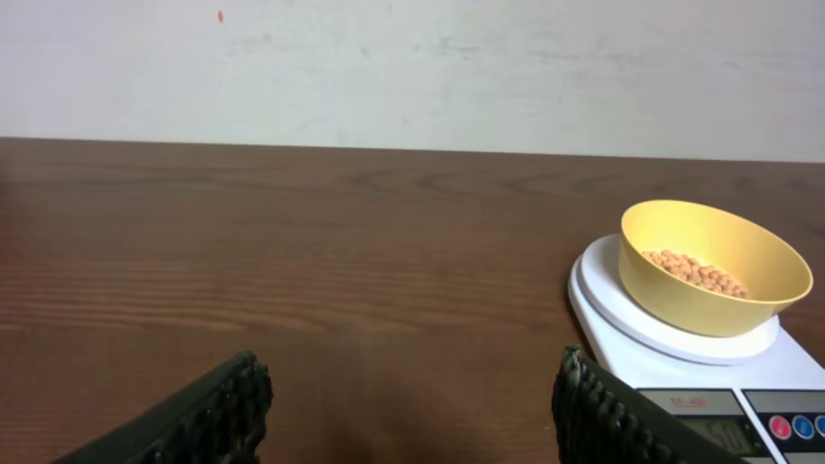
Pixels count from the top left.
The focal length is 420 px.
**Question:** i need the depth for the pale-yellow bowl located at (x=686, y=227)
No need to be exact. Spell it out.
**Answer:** Three hundred forty millimetres.

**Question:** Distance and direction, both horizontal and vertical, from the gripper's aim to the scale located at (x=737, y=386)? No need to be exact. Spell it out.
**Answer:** Two hundred ten millimetres right, then one hundred thirty-six millimetres down.

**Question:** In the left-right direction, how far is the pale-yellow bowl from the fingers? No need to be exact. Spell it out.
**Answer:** Two hundred twenty-two millimetres right.

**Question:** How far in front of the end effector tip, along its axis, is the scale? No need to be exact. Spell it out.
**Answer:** One hundred twenty-eight millimetres.

